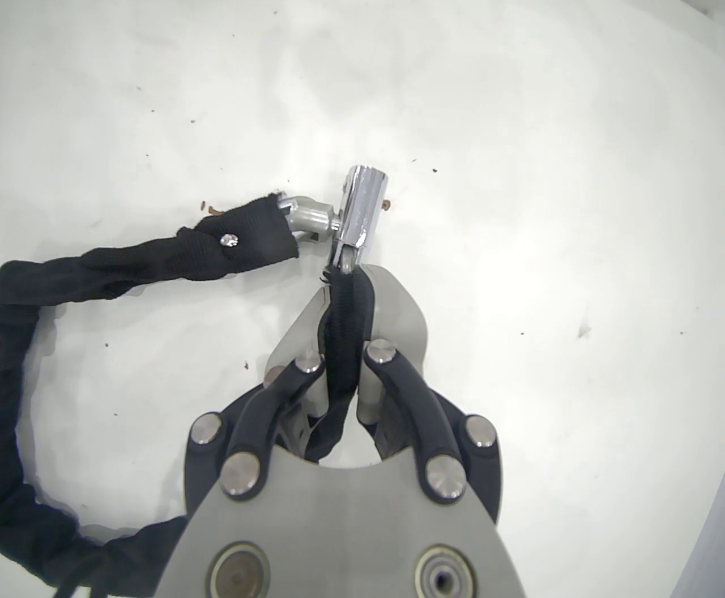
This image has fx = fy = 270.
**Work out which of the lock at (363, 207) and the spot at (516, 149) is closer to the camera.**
the lock at (363, 207)

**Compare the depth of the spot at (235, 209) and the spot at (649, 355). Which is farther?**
the spot at (649, 355)

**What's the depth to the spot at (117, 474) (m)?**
about 0.126m

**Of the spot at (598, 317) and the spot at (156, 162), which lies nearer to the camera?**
the spot at (156, 162)

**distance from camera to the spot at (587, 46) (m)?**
about 0.138m

